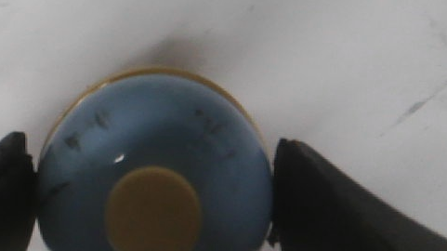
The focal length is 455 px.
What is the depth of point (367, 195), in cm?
8.6
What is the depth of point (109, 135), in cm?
9.9
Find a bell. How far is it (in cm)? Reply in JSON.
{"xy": [154, 189], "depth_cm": 9.4}
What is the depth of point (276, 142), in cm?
17.2
